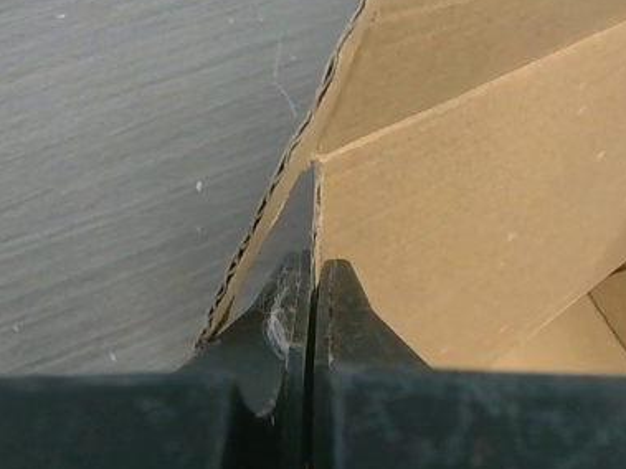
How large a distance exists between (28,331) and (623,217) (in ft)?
1.04

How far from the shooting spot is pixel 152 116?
40.8 centimetres

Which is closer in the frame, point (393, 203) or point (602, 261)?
point (393, 203)

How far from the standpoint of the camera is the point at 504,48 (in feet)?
0.48

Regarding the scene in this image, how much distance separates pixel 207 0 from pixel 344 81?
0.35m

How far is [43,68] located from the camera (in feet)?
1.32

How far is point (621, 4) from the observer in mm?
171

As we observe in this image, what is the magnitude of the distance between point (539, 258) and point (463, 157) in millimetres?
106

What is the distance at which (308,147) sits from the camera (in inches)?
5.03

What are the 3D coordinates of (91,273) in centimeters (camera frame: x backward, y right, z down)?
(-37.9, -12.9, 2.2)

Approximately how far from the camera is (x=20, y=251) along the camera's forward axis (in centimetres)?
37.4

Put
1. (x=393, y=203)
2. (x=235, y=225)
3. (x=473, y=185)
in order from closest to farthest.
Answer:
1. (x=393, y=203)
2. (x=473, y=185)
3. (x=235, y=225)

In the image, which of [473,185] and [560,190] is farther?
[560,190]

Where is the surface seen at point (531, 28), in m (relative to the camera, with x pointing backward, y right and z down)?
(-0.148, 0.051, -0.048)

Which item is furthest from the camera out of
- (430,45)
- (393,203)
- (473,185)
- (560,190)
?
(560,190)

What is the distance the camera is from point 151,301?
1.252ft

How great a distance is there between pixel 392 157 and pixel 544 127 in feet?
0.22

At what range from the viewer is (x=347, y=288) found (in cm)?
12.2

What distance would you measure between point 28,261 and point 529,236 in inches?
10.99

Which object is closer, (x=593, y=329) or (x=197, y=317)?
(x=197, y=317)

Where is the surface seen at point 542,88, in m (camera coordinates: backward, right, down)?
(-0.175, 0.063, -0.040)

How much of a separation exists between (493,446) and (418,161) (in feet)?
0.42

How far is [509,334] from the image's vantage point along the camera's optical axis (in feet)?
0.98
